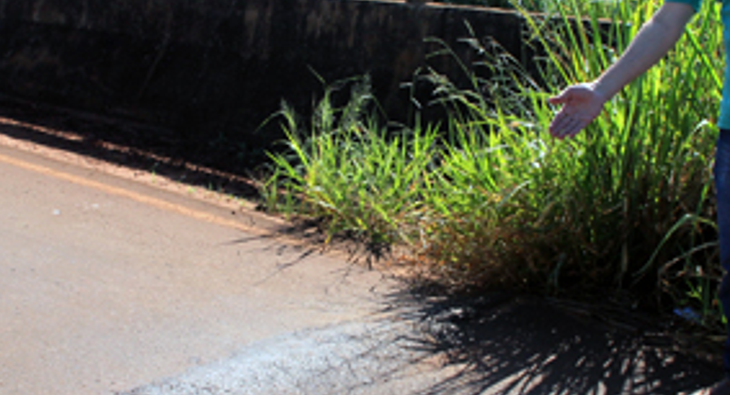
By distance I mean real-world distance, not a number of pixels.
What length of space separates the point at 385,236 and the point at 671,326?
1.65 m

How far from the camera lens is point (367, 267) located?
225 inches

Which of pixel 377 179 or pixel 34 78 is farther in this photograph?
pixel 34 78

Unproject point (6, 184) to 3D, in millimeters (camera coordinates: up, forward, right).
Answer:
(73, 7009, -2007)

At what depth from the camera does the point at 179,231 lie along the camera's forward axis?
6.22m

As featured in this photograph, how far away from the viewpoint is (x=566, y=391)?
4271 millimetres

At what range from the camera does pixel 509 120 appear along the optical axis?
5.76m

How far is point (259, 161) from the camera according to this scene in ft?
25.2

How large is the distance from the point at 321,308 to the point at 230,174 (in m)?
2.61

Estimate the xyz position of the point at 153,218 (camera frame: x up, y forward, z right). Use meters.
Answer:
(-0.11, 6.44, -1.09)

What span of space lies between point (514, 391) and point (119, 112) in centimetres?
514

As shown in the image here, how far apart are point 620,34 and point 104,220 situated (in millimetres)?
2760

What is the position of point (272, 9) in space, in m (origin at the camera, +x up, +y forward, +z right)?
(1.19, 7.91, -0.59)

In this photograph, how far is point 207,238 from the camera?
609cm

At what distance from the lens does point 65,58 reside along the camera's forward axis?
927 centimetres

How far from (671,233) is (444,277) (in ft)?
3.51

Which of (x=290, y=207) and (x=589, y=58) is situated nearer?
(x=589, y=58)

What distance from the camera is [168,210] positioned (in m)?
6.61

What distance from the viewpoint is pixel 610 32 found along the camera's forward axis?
215 inches

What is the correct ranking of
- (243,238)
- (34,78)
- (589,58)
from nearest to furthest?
(589,58) → (243,238) → (34,78)

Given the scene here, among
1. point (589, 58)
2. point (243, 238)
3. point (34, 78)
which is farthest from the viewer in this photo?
point (34, 78)

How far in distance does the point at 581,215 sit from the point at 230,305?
57.5 inches
